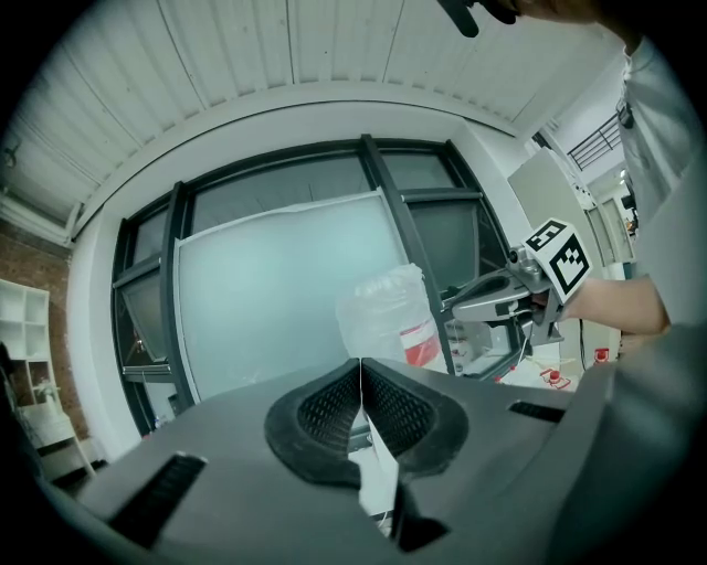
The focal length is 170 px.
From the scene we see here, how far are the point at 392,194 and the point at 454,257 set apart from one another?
0.70 meters

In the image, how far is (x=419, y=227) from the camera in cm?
119.0

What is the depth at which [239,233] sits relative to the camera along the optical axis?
0.99m

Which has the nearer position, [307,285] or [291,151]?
[307,285]

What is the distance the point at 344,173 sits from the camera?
4.192 feet

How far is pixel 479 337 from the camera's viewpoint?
1579 mm

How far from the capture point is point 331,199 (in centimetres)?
110.6

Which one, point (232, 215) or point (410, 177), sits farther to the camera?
point (410, 177)

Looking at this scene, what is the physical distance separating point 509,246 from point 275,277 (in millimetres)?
1889

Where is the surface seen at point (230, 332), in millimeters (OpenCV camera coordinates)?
(-787, 327, 867)

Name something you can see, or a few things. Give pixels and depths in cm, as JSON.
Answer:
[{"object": "jug", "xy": [387, 313], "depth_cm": 38.5}]

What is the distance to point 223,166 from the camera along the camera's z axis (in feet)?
3.38

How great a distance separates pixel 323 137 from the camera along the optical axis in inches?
44.67

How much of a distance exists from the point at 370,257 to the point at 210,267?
109.9cm

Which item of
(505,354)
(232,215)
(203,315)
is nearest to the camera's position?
(203,315)

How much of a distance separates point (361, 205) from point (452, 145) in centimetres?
134.5

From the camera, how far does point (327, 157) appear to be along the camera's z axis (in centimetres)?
126.5

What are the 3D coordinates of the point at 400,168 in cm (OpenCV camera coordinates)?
(40.9, -105.9, 137.5)
